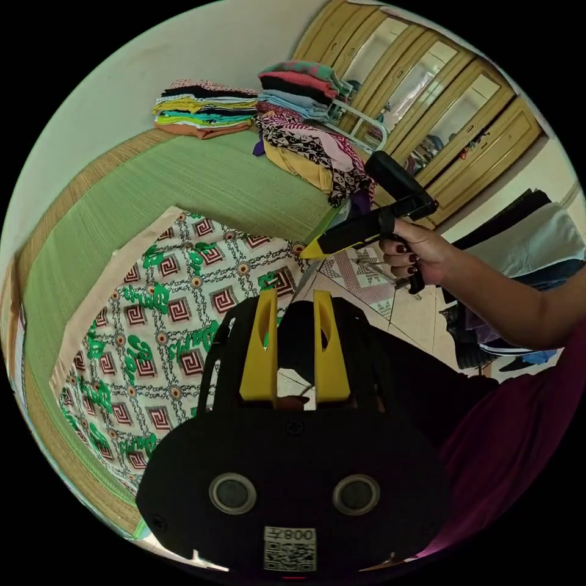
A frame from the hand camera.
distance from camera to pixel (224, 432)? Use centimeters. The depth is 4.3 centimeters.
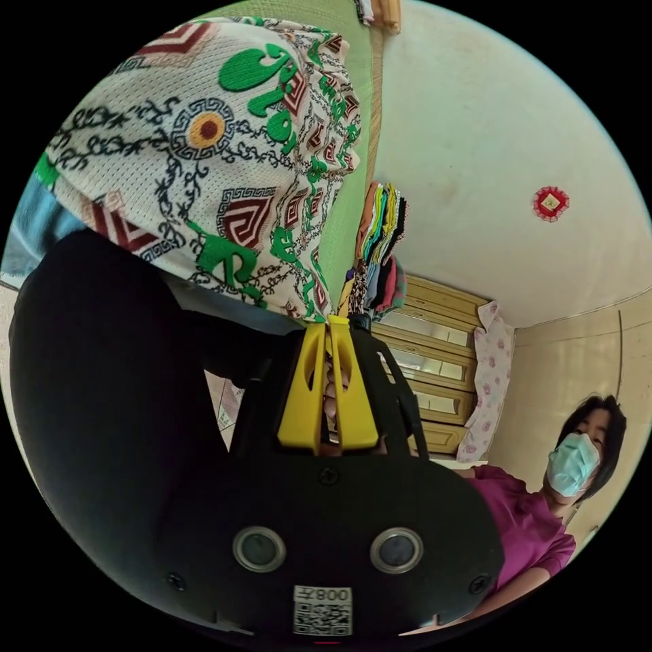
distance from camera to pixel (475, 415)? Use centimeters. The depth is 184.3 centimeters.
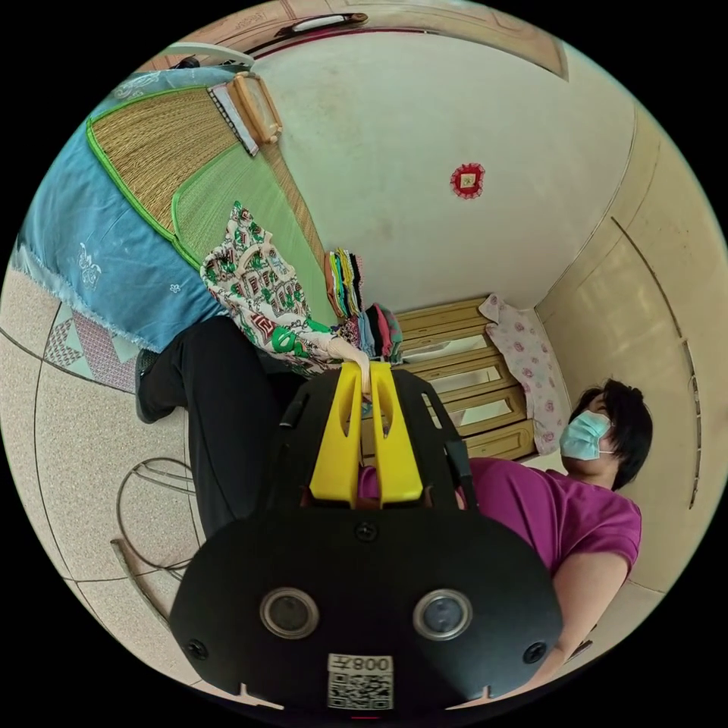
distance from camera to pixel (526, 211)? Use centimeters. The depth is 138.9 centimeters.
